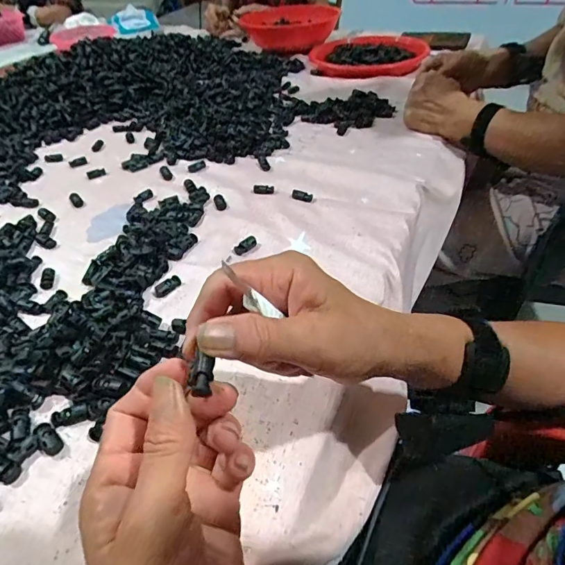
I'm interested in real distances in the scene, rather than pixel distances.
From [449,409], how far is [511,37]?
236.0 centimetres

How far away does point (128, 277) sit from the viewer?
17.54 inches

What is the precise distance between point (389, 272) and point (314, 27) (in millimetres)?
773

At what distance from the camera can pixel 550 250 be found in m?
0.600

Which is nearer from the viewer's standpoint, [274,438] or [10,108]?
[274,438]

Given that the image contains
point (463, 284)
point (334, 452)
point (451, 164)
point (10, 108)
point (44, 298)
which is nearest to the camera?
point (334, 452)

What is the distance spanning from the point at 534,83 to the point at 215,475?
71.5 centimetres

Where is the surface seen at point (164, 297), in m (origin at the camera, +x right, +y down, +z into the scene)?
(-0.119, 0.015, 0.433)

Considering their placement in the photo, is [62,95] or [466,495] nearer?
[466,495]

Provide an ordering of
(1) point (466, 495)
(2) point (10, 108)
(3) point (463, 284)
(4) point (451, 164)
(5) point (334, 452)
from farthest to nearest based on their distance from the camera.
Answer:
(2) point (10, 108) > (3) point (463, 284) > (4) point (451, 164) > (5) point (334, 452) > (1) point (466, 495)

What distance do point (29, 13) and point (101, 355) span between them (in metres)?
1.499

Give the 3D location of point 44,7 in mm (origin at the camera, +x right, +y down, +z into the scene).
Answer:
(-747, -860, 1347)

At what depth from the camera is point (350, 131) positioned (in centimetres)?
68.9

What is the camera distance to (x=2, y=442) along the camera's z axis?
12.71 inches

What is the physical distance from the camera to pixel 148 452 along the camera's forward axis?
0.179 m

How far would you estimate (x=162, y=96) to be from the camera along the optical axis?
0.832 meters

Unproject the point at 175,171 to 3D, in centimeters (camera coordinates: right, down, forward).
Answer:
(-15.6, -16.1, 62.6)

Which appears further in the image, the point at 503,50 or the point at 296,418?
the point at 503,50

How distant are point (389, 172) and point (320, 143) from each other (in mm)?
135

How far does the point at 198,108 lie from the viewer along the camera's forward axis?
0.709m

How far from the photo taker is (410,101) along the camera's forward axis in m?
0.655

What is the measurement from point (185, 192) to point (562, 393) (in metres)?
0.474

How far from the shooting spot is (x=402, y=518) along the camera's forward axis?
1.004ft
